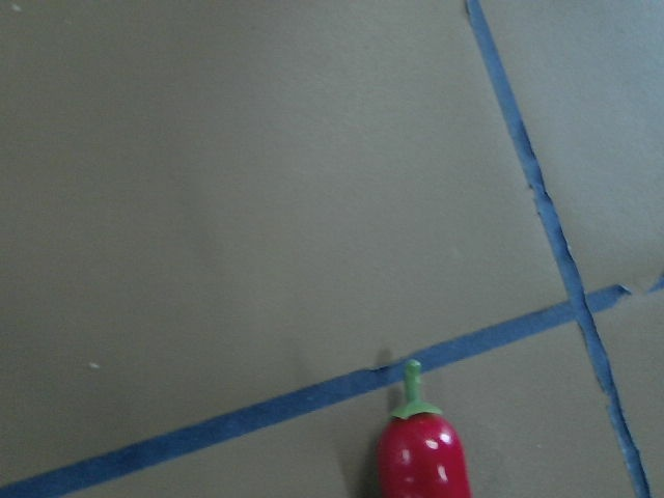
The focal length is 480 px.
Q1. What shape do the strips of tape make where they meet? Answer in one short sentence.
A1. They form a cross.

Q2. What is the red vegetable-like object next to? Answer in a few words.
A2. A strip of blue tape

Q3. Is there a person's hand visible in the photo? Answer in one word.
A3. No

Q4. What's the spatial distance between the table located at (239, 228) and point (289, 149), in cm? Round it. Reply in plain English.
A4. The distance is about 4 cm.

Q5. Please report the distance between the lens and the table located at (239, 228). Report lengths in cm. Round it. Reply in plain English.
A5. 21 cm.

